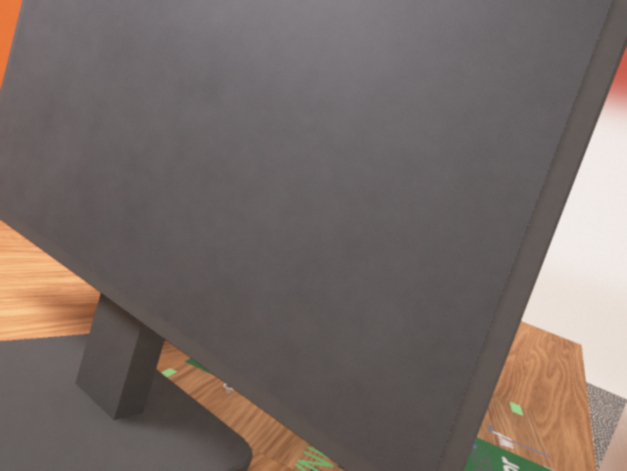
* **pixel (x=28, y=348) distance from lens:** 41.1 centimeters.
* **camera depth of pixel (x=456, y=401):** 20.8 centimeters.
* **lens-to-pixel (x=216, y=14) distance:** 31.3 centimeters.
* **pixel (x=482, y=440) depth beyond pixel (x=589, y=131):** 35.9 centimeters.
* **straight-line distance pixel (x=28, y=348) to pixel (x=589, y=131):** 43.0 centimeters.
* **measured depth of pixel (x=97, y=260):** 36.3 centimeters.
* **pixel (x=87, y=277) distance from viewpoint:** 36.9 centimeters.
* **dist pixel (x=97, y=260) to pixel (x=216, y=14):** 19.3 centimeters.
